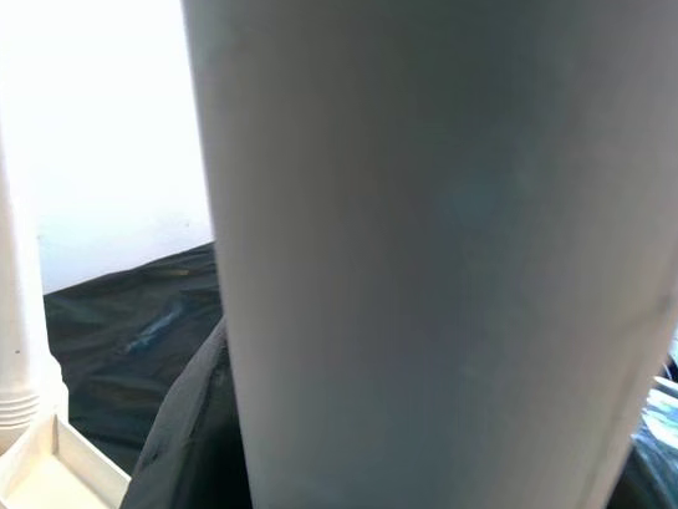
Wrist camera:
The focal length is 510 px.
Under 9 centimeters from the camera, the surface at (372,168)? yes
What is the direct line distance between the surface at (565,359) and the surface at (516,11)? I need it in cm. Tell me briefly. As the crow flies, the surface at (565,359) to the surface at (516,11) is 3.1 centimeters.
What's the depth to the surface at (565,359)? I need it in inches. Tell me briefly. Looking through the camera, the surface at (565,359) is about 1.9 inches away.
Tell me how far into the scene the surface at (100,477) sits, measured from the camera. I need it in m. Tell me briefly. From where the picture was taken, the surface at (100,477) is about 0.337 meters away.
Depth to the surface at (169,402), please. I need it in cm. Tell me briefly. The surface at (169,402) appears at a camera distance of 7.0 centimeters.
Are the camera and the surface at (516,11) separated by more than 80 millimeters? no
